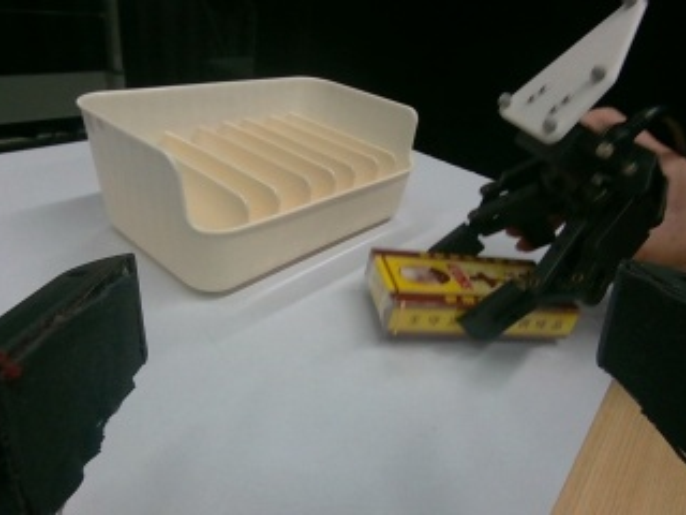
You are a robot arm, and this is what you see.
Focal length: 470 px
### how far away is the box @ (x=421, y=282) from the spot at (x=584, y=91)
Approx. 13.1 cm

### how far away is the spot at (x=483, y=189) from the spot at (x=652, y=241)
Approx. 10.5 cm

### how far away is the spot at (x=329, y=155) from the spot at (x=56, y=157)
Approx. 27.0 cm

### how far away is the spot at (x=73, y=74) from the spot at (x=427, y=136)
Approx. 128.4 cm

### What's the range from the camera to the box @ (x=421, y=282)?
Approx. 27.8 cm

